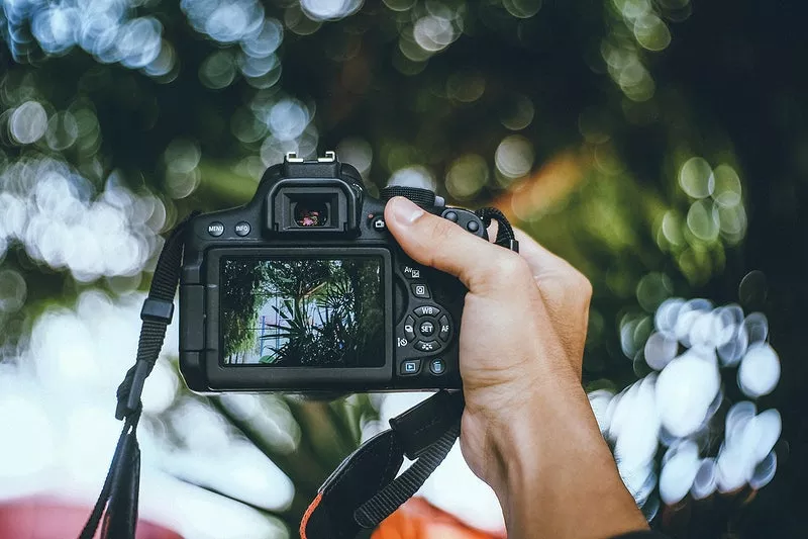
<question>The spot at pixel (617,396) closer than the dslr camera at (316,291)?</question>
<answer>no</answer>
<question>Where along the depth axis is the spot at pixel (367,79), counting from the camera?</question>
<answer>Depth: 62.8 cm.</answer>
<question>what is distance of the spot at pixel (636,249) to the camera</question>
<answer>Roughly 61.5 cm.</answer>
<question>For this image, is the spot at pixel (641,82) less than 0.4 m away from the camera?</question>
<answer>no</answer>
